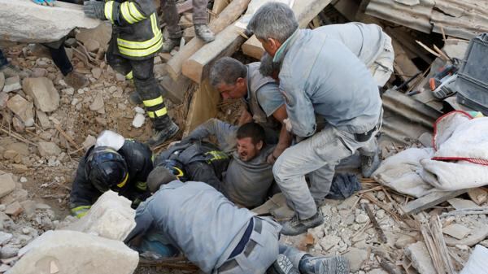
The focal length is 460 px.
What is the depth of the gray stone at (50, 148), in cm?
486.1
